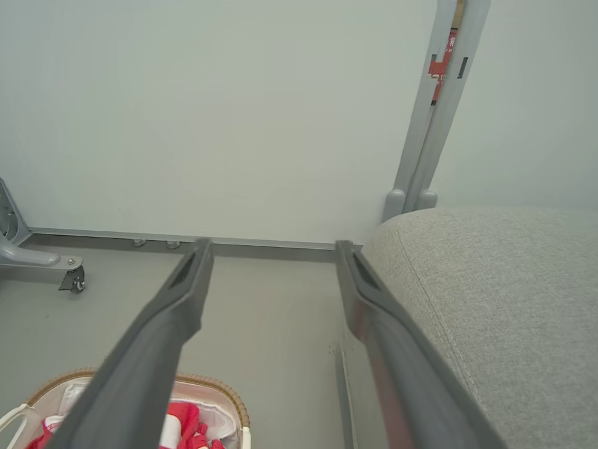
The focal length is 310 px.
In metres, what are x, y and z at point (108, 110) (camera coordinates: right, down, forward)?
(-0.406, -0.245, 0.622)

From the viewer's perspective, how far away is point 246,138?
65.6cm

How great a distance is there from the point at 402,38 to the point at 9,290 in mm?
1061

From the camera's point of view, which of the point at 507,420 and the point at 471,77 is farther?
the point at 471,77

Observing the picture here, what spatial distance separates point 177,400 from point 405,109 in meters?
0.645

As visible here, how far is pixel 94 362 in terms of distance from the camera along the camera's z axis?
21.84 inches

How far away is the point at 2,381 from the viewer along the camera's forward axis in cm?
49.8

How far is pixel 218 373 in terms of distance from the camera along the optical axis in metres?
0.565

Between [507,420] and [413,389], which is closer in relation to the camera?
[413,389]

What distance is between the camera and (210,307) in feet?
2.296

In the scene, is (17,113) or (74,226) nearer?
(17,113)

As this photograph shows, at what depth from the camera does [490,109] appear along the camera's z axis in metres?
0.629

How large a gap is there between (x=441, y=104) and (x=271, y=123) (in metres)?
0.329

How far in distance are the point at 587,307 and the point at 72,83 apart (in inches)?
33.87

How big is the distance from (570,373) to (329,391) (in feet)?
1.370

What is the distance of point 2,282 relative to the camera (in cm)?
71.4

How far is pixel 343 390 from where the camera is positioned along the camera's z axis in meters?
0.558

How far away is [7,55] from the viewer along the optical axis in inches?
22.03

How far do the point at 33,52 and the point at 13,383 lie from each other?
2.162ft

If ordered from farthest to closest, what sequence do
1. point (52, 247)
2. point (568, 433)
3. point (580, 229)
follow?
1. point (52, 247)
2. point (580, 229)
3. point (568, 433)

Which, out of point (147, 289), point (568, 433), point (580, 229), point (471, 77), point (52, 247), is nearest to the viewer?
point (568, 433)

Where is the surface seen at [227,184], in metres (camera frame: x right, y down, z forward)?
(-0.169, -0.094, 0.712)

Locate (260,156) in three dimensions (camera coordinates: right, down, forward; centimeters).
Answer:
(-8.6, -14.8, 67.7)
